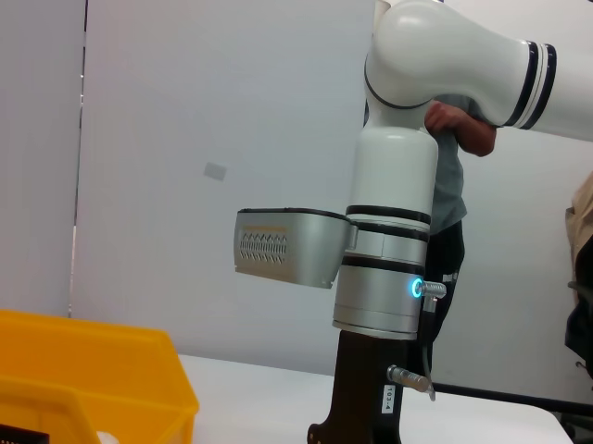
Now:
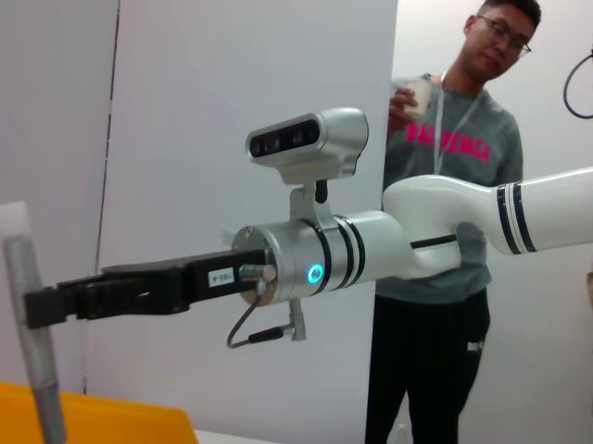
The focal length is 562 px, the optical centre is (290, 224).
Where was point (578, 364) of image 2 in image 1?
[555, 297]
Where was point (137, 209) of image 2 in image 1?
[116, 145]
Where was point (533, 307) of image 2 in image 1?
[512, 243]
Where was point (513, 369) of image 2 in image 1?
[492, 303]
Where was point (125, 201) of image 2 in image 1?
[103, 136]
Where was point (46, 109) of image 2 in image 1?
[17, 40]
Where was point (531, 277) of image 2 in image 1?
[512, 213]
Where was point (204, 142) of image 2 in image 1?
[181, 76]
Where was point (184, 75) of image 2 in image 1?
[159, 4]
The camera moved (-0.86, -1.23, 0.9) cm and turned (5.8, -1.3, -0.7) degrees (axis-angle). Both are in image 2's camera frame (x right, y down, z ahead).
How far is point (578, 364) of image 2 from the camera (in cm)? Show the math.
Same point in image 1: (555, 297)
Lens distortion: small
With the camera's turn undone = (555, 297) rotated by (-5.8, 1.3, 0.7) degrees = (575, 360)
Shift in y = 360 - 364 = -4 px, too small to triangulate
Estimated depth ≈ 239.7 cm
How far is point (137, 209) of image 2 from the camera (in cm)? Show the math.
Same point in image 1: (116, 145)
Lens distortion: small
With the camera's turn undone = (116, 145) rotated by (-5.8, 1.3, 0.7) degrees = (132, 201)
Shift in y = 201 - 209 = -8 px, too small to triangulate
Estimated depth ≈ 81.5 cm
